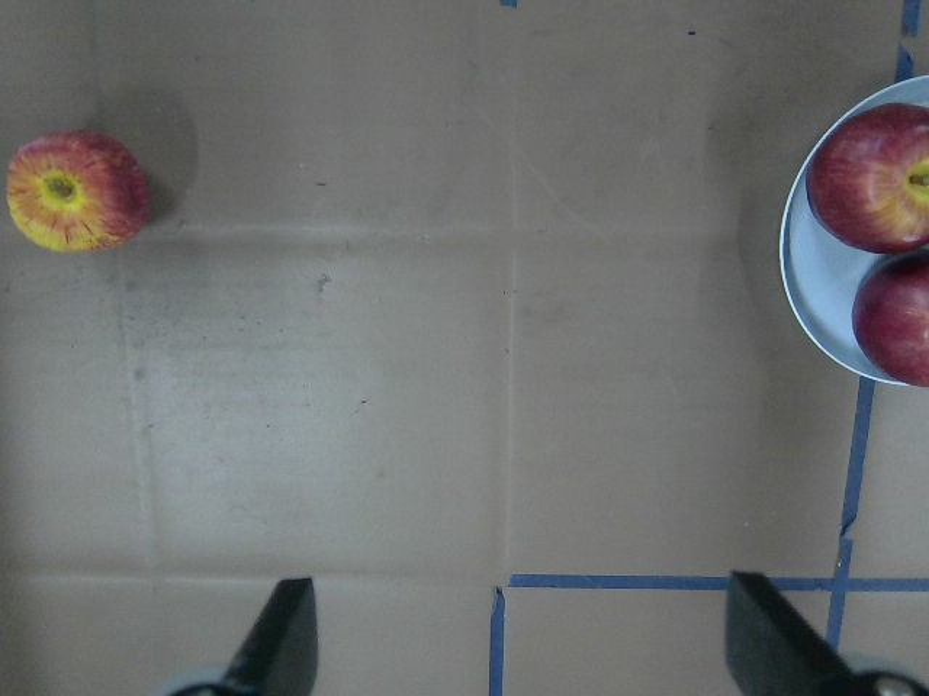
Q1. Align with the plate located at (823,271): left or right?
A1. Right.

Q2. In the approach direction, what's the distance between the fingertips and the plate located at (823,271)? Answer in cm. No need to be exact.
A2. 26cm.

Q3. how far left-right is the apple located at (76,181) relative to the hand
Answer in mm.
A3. Left 224mm.

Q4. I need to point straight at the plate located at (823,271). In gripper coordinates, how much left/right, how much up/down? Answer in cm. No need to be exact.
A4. Right 21cm and up 8cm.

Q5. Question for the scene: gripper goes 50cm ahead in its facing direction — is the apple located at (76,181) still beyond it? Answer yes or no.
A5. No.

